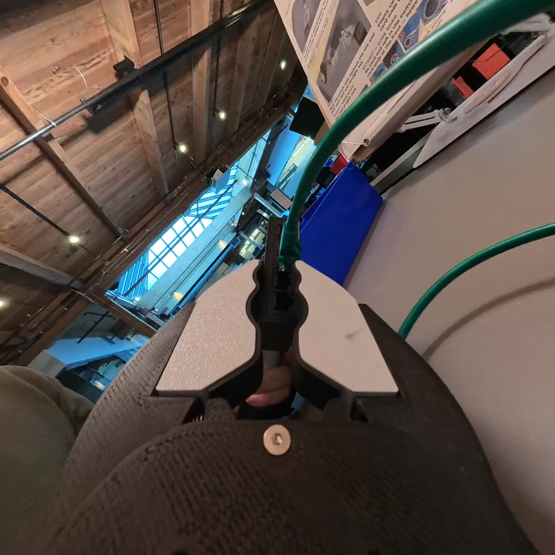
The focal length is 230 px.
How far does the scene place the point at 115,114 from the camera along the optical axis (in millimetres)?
3102

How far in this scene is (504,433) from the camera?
4.01 inches

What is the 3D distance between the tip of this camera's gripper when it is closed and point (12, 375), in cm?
37.0

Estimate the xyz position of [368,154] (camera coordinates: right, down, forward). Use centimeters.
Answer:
(16.6, -22.3, 42.2)

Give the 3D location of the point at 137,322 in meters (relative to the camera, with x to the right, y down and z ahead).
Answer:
(-2.938, 0.937, 4.885)

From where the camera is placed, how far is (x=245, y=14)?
3.25m

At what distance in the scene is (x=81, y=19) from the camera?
216.4 centimetres

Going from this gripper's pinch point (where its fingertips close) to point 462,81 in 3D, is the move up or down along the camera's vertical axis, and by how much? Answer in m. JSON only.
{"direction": "up", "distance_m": 1.261}

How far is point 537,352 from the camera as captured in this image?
0.363 ft

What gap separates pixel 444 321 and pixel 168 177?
583.4cm

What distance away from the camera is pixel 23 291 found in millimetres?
3700

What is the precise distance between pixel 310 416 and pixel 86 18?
3.71 meters

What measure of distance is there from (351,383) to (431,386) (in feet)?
0.07

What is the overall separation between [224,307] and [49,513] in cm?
6.2

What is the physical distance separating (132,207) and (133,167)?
943 millimetres

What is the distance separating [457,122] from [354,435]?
1.749 feet

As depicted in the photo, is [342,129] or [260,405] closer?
[342,129]

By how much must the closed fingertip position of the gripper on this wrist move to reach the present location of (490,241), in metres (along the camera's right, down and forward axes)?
(0.162, -0.019, 0.033)

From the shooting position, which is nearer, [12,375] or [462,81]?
[12,375]

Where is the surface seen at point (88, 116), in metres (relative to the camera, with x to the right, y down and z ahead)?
(-2.273, -1.930, 2.794)

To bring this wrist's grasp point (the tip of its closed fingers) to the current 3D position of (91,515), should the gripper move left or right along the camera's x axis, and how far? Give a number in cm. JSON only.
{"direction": "left", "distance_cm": 3.2}

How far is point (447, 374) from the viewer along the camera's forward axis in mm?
139

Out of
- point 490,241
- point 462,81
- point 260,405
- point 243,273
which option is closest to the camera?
point 243,273

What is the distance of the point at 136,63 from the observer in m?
2.58

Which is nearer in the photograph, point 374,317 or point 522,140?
point 374,317

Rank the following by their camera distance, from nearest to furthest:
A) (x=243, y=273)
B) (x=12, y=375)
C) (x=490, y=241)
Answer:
(x=243, y=273)
(x=490, y=241)
(x=12, y=375)

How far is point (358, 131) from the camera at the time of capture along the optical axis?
1.361ft
